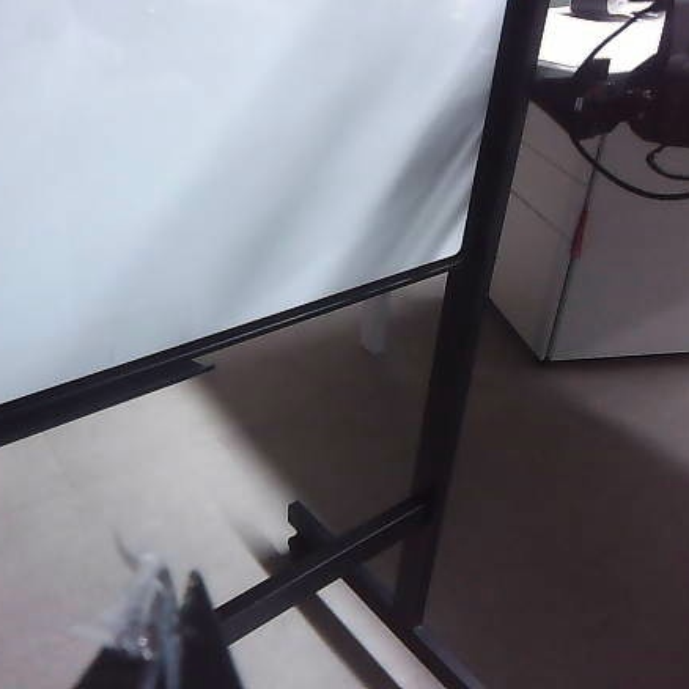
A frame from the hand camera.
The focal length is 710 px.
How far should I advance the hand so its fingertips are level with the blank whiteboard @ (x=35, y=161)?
35.3cm
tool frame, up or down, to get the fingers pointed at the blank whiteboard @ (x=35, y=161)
Down
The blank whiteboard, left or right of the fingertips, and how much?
Left by 11.8cm
